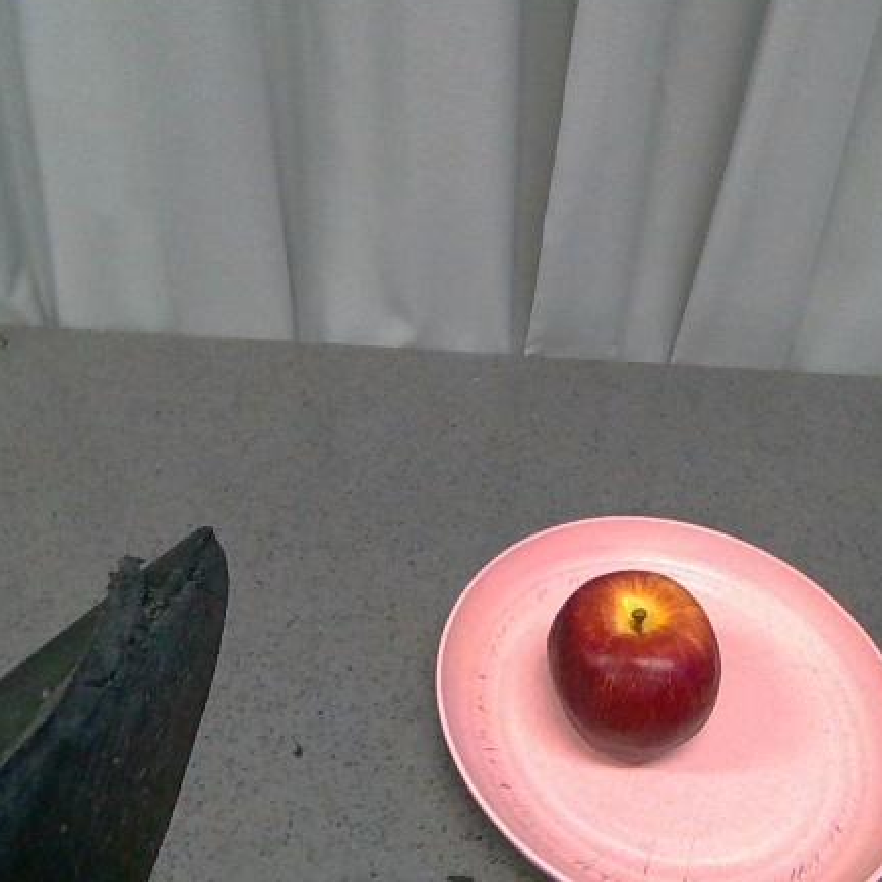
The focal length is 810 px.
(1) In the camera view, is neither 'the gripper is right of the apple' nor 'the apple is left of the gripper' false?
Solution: no
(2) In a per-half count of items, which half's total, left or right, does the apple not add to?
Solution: left
